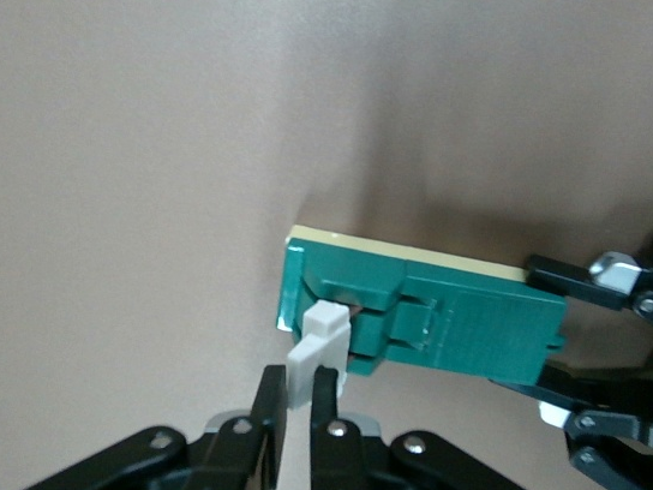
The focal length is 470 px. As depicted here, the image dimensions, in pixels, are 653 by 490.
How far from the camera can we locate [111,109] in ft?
0.662

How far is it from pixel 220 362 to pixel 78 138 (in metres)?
0.131

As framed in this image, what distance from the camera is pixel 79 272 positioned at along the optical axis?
234mm

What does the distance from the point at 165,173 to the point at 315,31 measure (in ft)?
0.299

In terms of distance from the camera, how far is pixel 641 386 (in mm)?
218

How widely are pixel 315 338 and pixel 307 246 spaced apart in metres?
0.046

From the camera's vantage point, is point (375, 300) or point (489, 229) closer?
point (375, 300)

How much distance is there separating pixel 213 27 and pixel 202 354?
16.1 centimetres

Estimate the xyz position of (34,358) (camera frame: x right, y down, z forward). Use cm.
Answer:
(-16.6, 6.4, 25.9)

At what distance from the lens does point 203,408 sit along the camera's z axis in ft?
0.856

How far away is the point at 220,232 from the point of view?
21.9 cm

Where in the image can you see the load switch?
[459,323]

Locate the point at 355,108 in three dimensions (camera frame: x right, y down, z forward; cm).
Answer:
(1.2, -5.7, 19.2)

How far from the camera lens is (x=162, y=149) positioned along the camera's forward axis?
0.676 feet

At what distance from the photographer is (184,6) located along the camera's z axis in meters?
0.183

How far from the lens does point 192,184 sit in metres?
0.211

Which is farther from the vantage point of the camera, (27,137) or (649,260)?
(27,137)
